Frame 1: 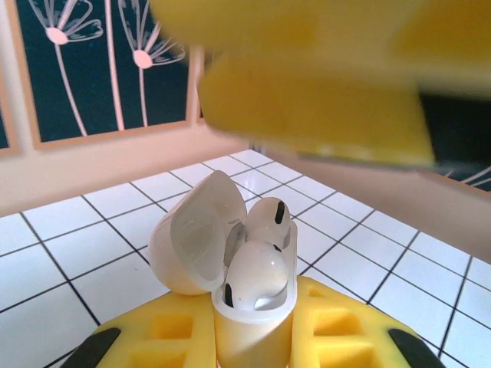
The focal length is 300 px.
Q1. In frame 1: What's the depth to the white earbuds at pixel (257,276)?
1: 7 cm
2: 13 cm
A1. 1: 7 cm

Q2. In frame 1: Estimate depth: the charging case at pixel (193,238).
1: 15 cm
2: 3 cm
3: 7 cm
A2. 3: 7 cm

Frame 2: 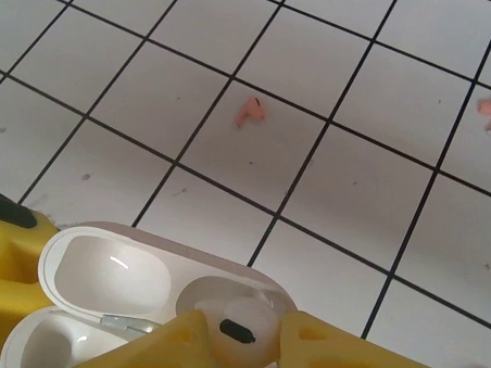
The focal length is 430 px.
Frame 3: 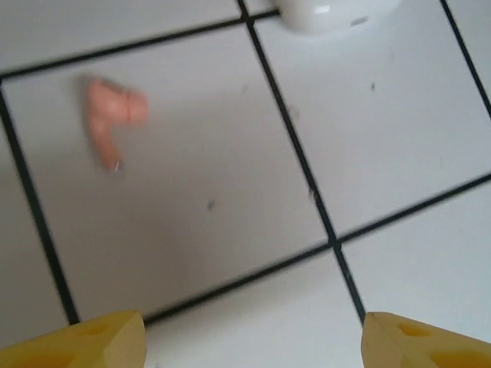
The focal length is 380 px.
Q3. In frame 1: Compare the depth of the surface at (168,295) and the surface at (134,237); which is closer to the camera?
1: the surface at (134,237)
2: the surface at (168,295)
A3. 2: the surface at (168,295)

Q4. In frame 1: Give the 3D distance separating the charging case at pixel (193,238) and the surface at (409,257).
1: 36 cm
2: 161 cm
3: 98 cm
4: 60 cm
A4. 4: 60 cm

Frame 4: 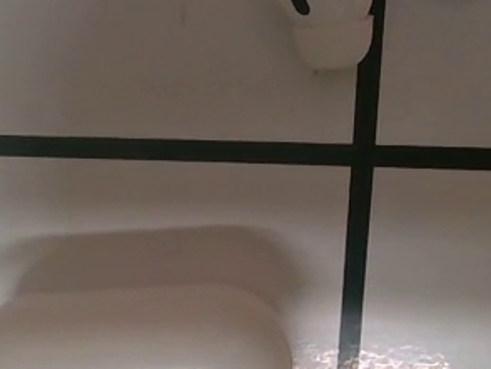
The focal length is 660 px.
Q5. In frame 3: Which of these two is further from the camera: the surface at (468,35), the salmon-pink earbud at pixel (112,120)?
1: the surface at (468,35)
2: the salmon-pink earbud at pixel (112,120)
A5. 1: the surface at (468,35)

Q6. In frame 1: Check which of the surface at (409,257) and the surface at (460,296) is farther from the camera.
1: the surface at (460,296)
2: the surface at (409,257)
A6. 2: the surface at (409,257)

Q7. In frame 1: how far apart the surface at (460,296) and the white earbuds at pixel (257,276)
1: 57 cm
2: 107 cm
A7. 1: 57 cm

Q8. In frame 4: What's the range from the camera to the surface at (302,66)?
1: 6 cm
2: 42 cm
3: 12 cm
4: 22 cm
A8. 3: 12 cm

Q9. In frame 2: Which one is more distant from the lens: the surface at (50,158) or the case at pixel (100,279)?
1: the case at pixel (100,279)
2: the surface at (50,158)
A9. 2: the surface at (50,158)

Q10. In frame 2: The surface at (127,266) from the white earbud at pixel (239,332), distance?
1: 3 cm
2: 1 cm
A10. 1: 3 cm

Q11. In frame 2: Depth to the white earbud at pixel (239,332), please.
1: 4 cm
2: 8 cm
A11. 2: 8 cm

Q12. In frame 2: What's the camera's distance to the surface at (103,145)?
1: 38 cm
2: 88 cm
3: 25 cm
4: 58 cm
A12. 1: 38 cm

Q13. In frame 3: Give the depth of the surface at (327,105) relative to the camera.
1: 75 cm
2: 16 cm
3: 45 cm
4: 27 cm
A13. 2: 16 cm

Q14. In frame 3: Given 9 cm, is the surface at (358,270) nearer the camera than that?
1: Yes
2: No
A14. 2: No

